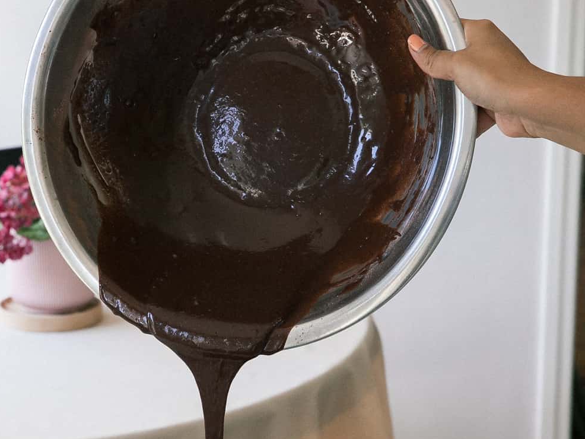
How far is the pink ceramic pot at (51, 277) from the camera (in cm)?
182.9
